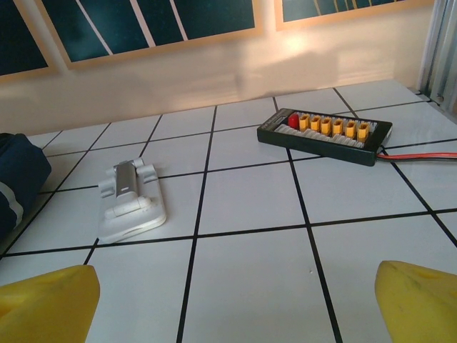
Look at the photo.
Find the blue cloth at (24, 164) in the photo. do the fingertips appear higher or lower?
Lower.
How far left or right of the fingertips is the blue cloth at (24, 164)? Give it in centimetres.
Left: 23.3cm.
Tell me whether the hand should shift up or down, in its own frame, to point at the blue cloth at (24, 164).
Down.
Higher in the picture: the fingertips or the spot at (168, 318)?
The fingertips.
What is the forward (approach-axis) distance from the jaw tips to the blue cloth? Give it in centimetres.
21.8cm.
